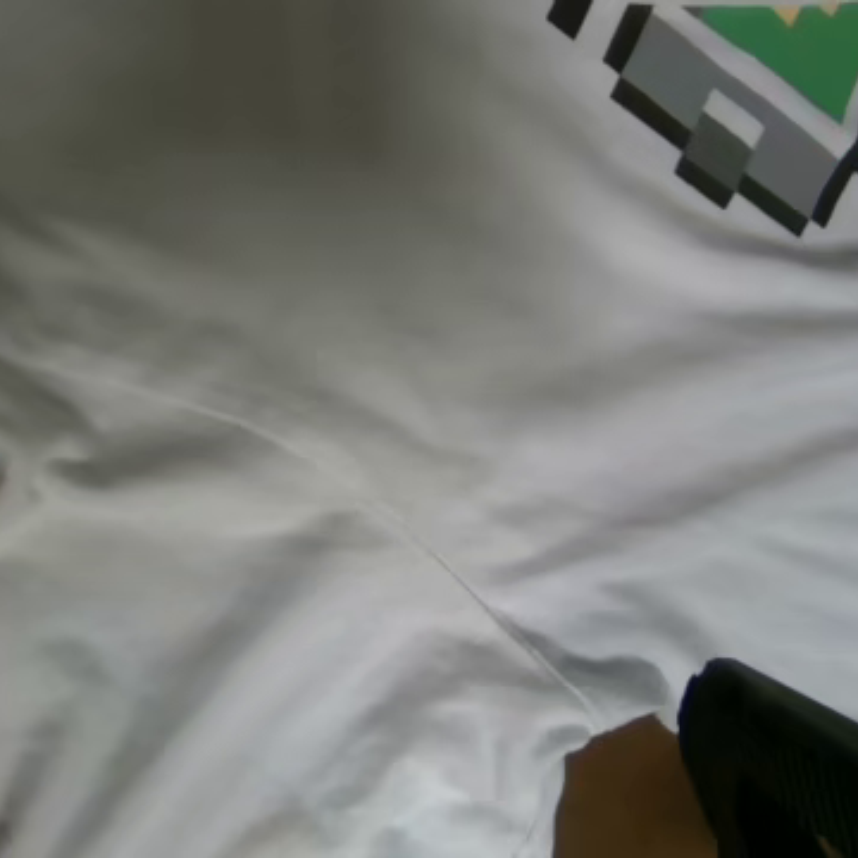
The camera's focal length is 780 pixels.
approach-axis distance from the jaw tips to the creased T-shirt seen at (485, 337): 116 mm
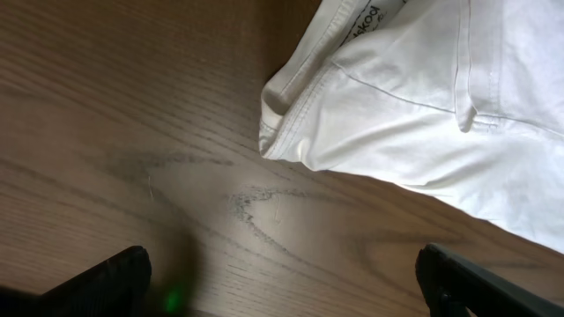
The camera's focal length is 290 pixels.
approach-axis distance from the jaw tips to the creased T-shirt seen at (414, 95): 127 mm
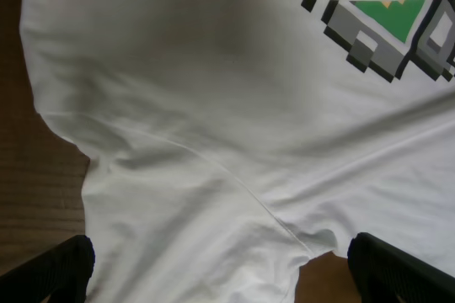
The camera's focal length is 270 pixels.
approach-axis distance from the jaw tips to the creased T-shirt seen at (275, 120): 113 mm
